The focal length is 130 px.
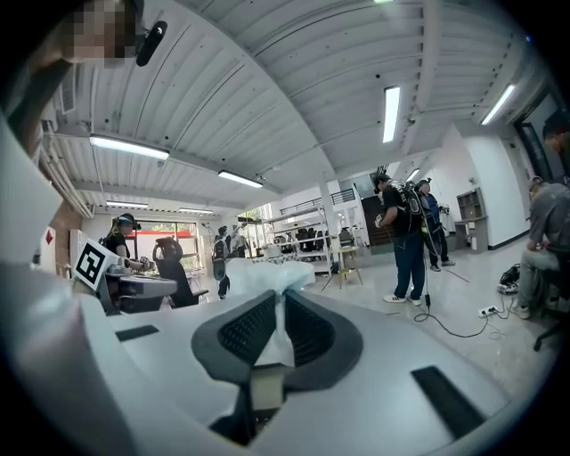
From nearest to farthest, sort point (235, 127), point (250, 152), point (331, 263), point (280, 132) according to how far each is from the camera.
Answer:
point (235, 127) → point (280, 132) → point (250, 152) → point (331, 263)

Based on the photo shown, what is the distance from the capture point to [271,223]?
4.49 m

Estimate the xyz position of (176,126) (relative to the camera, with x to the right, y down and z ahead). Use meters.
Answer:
(-1.586, -1.473, 1.405)

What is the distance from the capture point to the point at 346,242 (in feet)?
12.42

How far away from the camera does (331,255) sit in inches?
142.31

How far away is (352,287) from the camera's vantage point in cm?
219.0

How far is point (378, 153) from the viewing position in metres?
2.82

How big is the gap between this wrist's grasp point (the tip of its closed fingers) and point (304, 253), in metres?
3.97

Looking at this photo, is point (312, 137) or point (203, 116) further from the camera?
point (312, 137)

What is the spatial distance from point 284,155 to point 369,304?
3.07m

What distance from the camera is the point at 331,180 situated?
3703mm

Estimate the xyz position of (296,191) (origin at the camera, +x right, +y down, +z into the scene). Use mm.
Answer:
(415, -1086, 4322)

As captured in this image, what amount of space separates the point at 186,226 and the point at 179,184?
1.92 m

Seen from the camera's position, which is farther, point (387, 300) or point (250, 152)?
point (250, 152)

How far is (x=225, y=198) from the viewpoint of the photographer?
4.32 meters

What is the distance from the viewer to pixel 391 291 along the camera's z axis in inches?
62.06

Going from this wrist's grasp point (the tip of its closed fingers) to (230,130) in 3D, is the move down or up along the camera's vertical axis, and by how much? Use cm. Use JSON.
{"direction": "up", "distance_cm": 157.9}

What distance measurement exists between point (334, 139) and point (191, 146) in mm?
2647

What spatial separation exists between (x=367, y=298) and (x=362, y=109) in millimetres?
2964

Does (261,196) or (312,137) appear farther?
(261,196)

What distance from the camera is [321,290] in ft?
7.78

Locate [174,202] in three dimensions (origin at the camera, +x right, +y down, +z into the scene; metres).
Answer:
(-3.394, -0.694, 3.470)

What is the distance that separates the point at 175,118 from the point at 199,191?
2463 mm

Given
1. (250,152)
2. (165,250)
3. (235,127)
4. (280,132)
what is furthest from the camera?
(250,152)

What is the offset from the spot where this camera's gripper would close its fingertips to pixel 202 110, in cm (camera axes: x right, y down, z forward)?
(-109.8, -161.5, 123.0)

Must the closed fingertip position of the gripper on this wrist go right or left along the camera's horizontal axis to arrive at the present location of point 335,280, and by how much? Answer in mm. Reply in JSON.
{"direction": "right", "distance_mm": 1157}

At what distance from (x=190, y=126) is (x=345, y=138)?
9.203 ft
